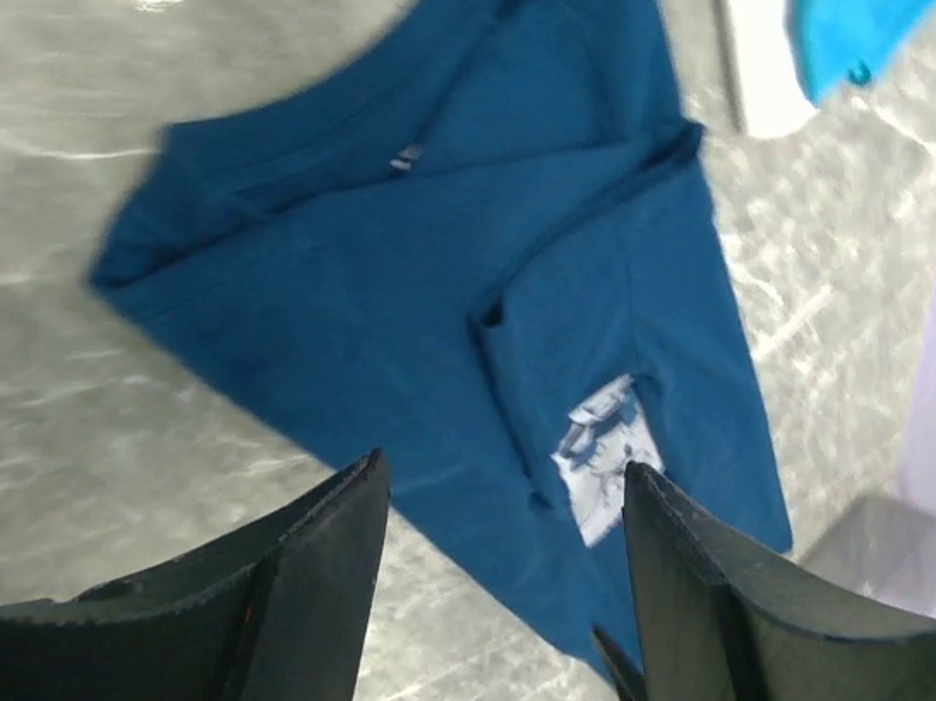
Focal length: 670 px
hand lined up w/ the navy cloth at pixel (410,256) to within 44 mm? True or false?
False.

is the gripper right of the blue cloth at pixel (852,21)
True or false?
False.

Along the line the hand is pointing, how far ahead of the fingertips does the navy cloth at pixel (410,256) lie? I need it in millimetres.
135 mm.

If the end effector travels 500 mm straight along where it's pointed, does it stop short of the blue cloth at pixel (852,21)? True or false?
False.

